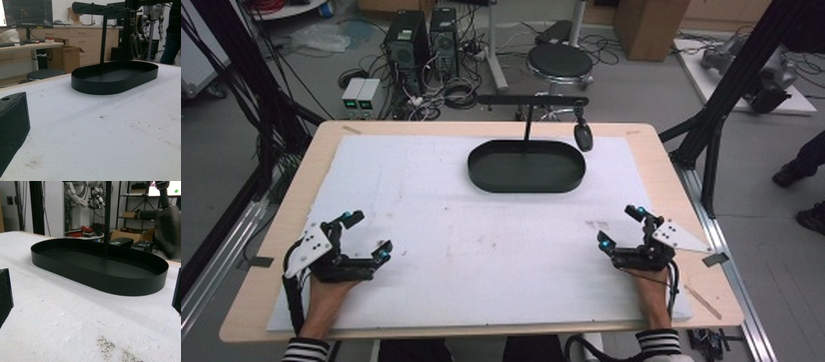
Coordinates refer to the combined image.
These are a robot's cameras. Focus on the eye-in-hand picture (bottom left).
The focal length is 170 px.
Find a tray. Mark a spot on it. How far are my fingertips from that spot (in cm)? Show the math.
Where the fingertips would meet: pixel (87, 278), depth ≈ 11.2 cm
Tray: pixel (96, 278), depth ≈ 26.3 cm
Ahead = object depth - fingertip depth = 26.3 - 11.2 = 15.1 cm
Right of the fingertips ≈ 2.6 cm
Down from the fingertips ≈ 0.9 cm
Distance = sqrt(ahead^2 + right^2 + down^2) = sqrt(15.1^2 + 2.6^2 + 0.9^2) = 15.3 cm
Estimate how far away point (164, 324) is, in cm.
19.3
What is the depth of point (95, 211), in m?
3.408
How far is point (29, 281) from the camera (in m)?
0.293
